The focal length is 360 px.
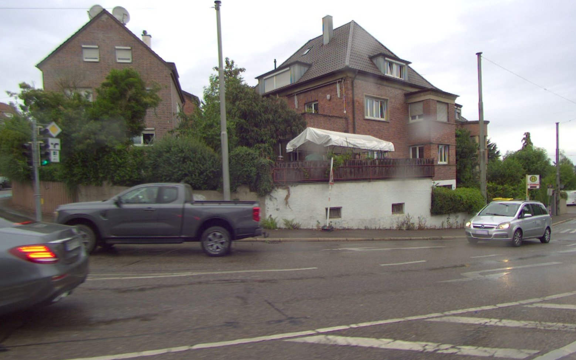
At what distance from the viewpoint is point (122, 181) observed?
15925 mm

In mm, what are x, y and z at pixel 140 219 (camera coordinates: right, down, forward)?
(-3658, 942, 9066)

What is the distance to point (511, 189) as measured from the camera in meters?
27.7

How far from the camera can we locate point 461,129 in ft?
102

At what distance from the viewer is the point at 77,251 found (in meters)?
4.86

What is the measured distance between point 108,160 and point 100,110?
211 cm

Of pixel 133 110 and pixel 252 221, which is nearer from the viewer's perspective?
pixel 252 221

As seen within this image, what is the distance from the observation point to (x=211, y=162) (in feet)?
50.0

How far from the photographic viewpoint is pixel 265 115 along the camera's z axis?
62.6 ft

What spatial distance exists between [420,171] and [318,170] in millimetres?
5559

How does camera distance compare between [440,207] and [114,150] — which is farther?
[440,207]

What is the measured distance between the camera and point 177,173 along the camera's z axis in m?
15.0

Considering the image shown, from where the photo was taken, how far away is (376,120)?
23393 mm

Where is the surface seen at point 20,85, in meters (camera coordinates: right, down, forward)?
(-11.20, -3.80, 15.54)

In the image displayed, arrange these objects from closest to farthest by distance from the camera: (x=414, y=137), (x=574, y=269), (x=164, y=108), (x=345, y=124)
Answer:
(x=574, y=269)
(x=345, y=124)
(x=414, y=137)
(x=164, y=108)

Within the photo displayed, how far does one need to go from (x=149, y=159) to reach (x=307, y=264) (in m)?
7.85

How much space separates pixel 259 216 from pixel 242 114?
1010 cm

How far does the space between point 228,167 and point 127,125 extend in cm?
493

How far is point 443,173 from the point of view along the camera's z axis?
2558cm

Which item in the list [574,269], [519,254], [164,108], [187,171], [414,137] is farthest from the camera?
[164,108]

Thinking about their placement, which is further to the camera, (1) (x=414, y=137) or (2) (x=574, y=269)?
(1) (x=414, y=137)

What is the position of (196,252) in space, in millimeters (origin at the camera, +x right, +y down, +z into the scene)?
(-2521, 1909, 9969)

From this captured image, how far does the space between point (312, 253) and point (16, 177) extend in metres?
16.0
